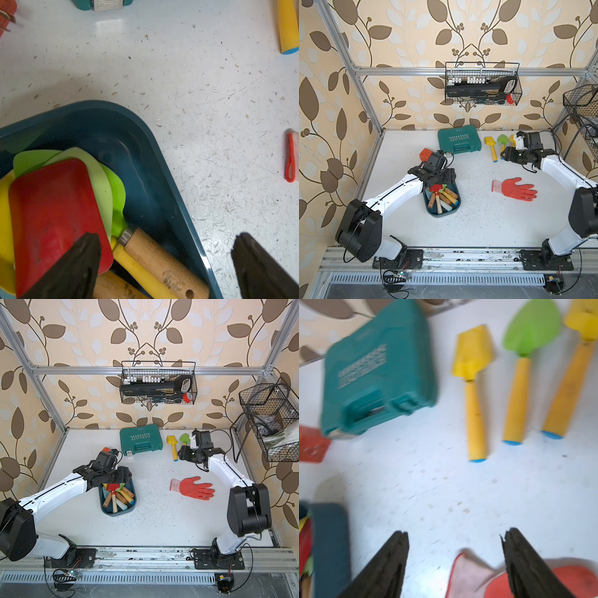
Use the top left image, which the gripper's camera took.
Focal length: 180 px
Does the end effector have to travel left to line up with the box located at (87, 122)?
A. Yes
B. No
A
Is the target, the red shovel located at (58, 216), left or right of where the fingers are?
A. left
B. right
A
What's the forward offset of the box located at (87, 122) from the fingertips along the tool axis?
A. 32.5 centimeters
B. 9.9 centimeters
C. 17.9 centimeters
B
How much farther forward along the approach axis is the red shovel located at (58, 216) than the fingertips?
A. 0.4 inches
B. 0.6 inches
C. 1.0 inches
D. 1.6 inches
D
